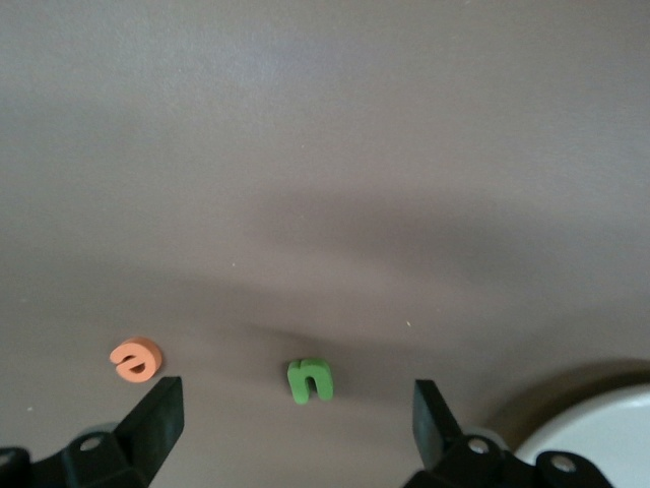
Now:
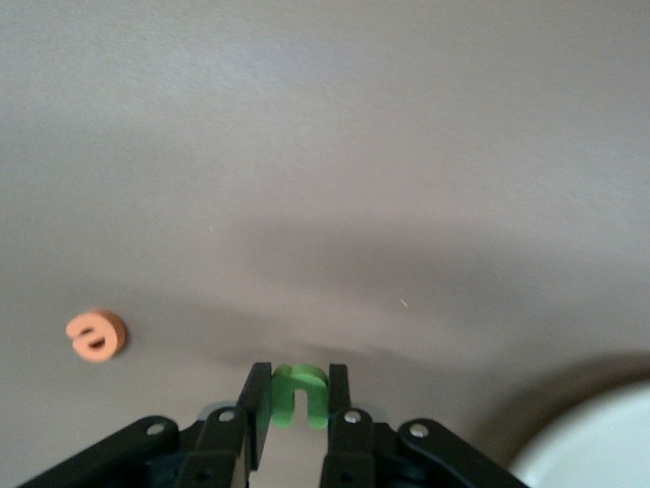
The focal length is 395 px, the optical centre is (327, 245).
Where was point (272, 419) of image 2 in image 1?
moved
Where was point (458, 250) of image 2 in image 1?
[458, 268]
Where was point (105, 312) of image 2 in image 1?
[143, 340]
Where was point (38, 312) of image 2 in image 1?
[82, 341]
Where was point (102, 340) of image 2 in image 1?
[142, 363]
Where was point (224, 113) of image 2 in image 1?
[239, 157]
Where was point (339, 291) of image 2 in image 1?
[352, 309]
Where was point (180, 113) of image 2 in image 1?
[197, 159]
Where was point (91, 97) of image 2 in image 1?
[116, 149]
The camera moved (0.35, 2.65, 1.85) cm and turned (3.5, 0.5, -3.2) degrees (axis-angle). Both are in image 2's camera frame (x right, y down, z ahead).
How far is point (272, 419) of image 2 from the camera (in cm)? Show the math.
Match in image 1: it moved, so can't triangulate
Depth ≈ 16.0 cm
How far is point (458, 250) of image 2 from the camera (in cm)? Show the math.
Match in image 1: (458, 268)
Lens distortion: small
With the camera's turn undone = (458, 268) rotated by (-3.5, -0.5, 3.2) degrees = (453, 299)
Disparity in y = 299 - 250 = 49 px
Pixels from centre = 299 - 245 = 54 px
Depth = (focal length × move down - pixels from centre × move ahead) / disparity = (395 × 2.65 - 54 × 1.85) / 49 = (1046.75 - 99.9) / 49 = 946.85 / 49 = 19.3 cm
